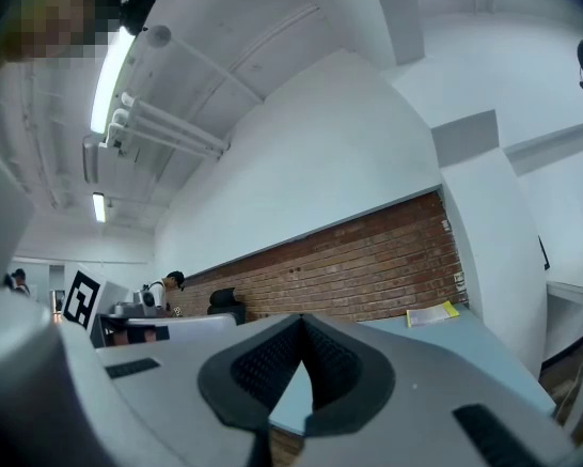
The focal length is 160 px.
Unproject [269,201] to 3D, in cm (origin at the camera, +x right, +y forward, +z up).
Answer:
(-18.0, 130.0, 26.2)

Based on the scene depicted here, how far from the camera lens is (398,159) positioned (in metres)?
0.753

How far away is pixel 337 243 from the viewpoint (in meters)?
1.073

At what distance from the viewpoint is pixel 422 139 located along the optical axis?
0.671 meters

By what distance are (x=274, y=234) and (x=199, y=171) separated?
198.6 cm

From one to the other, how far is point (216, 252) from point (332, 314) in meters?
1.372

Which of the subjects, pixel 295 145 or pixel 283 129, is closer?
pixel 295 145

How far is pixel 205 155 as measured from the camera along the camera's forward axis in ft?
6.150

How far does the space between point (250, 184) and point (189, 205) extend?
154.8 cm

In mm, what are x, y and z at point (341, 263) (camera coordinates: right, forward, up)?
(335, 1044, -203)

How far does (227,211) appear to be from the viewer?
165.7 centimetres

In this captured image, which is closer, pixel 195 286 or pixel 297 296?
pixel 297 296

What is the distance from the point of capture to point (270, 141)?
4.533 feet

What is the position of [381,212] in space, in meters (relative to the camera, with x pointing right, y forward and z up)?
(0.564, 0.917, 0.137)

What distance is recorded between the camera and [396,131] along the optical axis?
0.759 meters

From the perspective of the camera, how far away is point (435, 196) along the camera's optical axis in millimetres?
730

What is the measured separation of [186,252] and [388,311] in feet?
8.745

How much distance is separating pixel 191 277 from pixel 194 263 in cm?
57.5

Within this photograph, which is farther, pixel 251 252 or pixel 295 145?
pixel 251 252

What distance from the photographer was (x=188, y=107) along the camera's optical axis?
1437mm

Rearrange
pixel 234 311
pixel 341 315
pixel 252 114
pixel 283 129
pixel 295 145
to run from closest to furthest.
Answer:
pixel 341 315
pixel 295 145
pixel 283 129
pixel 234 311
pixel 252 114

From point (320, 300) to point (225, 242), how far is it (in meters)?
1.112

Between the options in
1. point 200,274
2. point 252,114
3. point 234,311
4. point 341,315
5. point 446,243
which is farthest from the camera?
point 200,274
